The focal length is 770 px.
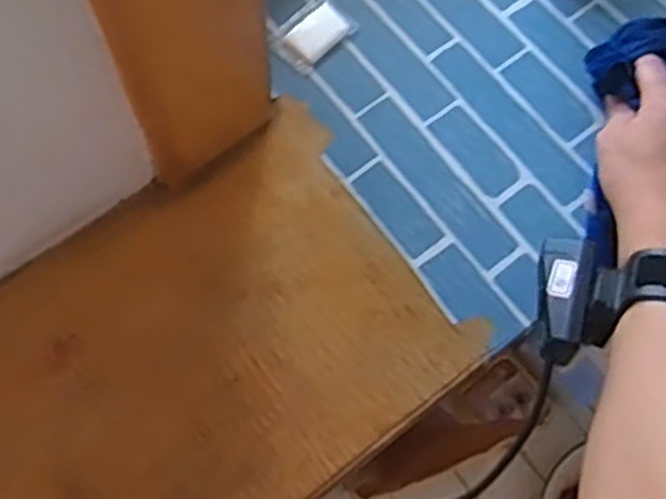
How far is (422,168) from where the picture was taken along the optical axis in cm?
56.7

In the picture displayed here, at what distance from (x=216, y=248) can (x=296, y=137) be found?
10.3 cm

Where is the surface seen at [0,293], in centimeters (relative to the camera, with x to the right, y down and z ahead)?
(-23.0, 3.0, 52.1)

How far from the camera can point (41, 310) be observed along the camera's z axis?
52.1cm

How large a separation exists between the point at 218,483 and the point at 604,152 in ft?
1.085

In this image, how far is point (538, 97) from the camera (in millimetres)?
587

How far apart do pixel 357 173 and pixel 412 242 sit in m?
0.064

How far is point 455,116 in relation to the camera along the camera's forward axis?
1.893ft

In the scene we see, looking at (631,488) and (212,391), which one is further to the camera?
(212,391)

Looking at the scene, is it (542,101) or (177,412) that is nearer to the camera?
(177,412)

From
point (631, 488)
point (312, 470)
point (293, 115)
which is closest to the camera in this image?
point (631, 488)

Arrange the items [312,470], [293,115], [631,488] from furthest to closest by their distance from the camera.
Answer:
[293,115] > [312,470] > [631,488]

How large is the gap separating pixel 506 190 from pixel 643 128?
98mm

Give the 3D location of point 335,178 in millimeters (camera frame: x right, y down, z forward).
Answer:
(1, -52, 560)

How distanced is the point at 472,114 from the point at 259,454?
0.283 metres

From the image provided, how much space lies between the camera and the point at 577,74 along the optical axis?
0.595m

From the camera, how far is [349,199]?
557mm

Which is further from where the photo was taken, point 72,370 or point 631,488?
point 72,370

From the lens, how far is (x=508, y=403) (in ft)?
3.009

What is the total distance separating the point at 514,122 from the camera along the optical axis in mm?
579

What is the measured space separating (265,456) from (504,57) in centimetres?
33.8

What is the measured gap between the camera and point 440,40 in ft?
1.945

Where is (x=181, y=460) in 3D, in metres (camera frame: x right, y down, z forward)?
(-0.097, 0.131, 0.503)
